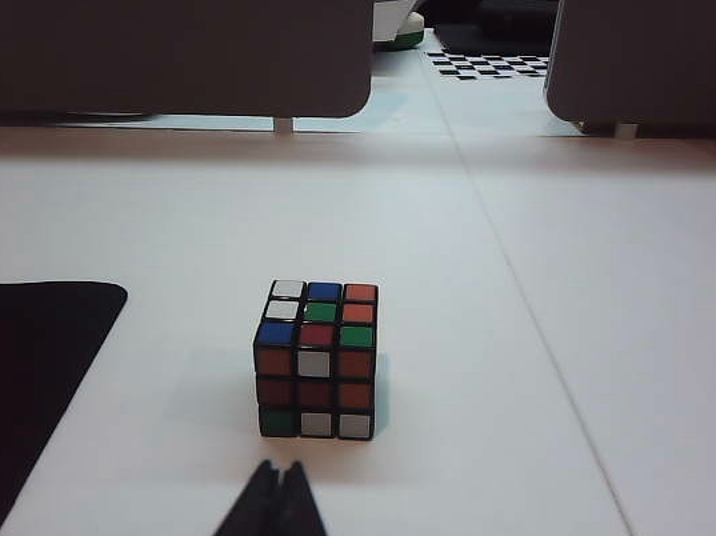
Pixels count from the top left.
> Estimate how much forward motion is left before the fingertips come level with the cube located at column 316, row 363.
Looks like 150 mm.
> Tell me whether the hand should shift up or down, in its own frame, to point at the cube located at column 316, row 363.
It's down in the gripper's frame.
